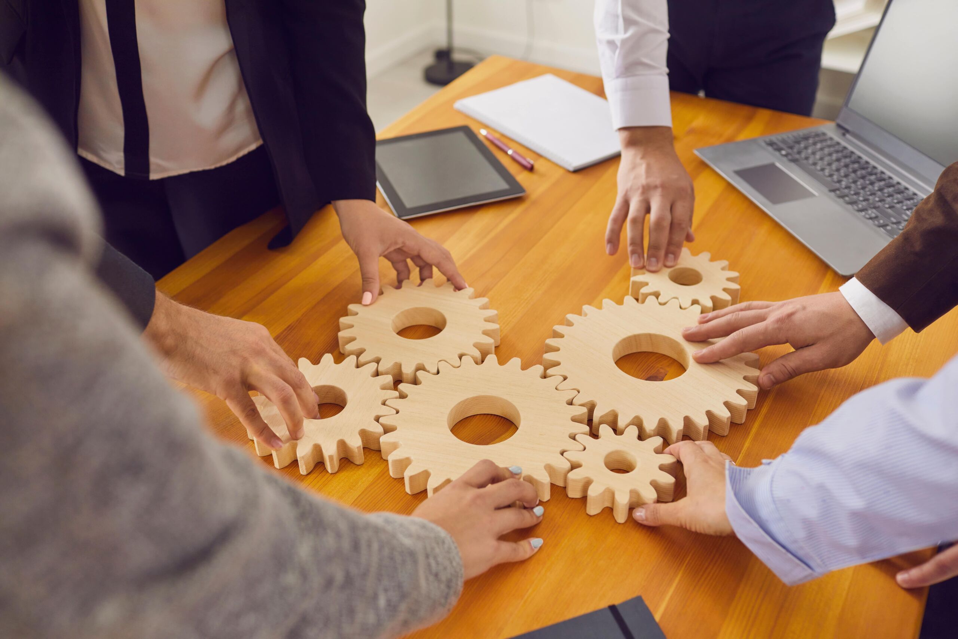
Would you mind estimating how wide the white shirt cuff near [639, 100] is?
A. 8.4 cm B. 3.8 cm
A. 8.4 cm

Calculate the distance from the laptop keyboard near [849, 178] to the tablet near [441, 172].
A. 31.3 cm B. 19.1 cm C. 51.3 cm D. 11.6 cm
C. 51.3 cm

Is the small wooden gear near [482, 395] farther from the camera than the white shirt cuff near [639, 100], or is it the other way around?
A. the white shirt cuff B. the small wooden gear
A. the white shirt cuff

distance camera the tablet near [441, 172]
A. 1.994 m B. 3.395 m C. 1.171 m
C. 1.171 m

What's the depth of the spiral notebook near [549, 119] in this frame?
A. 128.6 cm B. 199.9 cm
A. 128.6 cm

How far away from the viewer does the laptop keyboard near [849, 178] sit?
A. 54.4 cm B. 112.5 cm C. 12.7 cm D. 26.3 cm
B. 112.5 cm

